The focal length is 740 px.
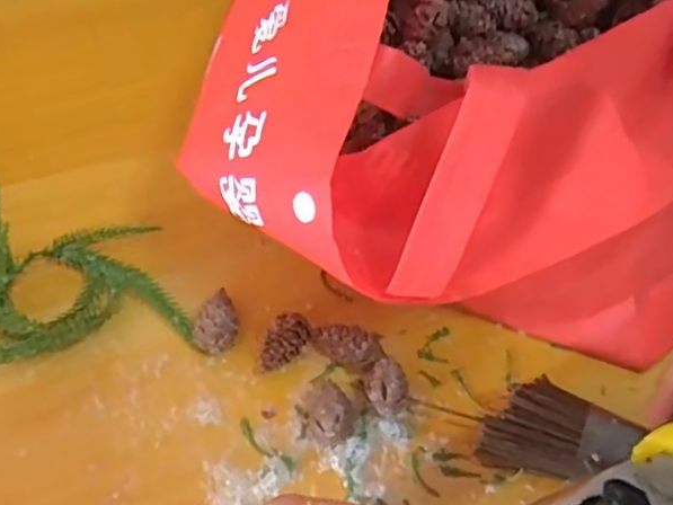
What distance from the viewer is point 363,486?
36.4 centimetres

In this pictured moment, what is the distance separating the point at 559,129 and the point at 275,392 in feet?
0.646

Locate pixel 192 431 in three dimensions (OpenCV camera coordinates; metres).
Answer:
(-0.073, 0.091, 0.376)

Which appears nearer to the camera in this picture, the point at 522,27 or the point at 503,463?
the point at 503,463

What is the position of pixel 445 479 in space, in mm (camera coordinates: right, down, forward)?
(55, 114, 368)

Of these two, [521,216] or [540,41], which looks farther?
[540,41]

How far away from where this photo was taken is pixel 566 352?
1.338ft

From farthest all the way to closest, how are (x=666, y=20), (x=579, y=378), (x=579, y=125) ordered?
(x=579, y=378)
(x=666, y=20)
(x=579, y=125)

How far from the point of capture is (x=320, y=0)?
1.041 ft

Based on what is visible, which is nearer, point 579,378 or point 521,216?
point 521,216

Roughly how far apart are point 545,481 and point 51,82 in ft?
1.424

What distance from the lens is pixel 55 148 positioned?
0.537 metres

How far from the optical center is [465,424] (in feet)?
1.238

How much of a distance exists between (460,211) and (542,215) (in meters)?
0.049

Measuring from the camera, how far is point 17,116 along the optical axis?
53.6cm

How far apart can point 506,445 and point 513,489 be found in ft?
0.078

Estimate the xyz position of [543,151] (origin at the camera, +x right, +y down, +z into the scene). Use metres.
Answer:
(0.089, -0.043, 0.315)

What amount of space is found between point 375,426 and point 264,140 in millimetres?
163

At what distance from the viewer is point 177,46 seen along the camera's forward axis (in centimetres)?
55.8

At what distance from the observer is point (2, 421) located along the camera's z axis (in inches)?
14.72

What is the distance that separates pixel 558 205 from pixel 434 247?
0.064 m

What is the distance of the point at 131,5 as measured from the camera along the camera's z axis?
57.0 cm

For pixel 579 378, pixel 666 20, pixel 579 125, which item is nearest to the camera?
pixel 579 125
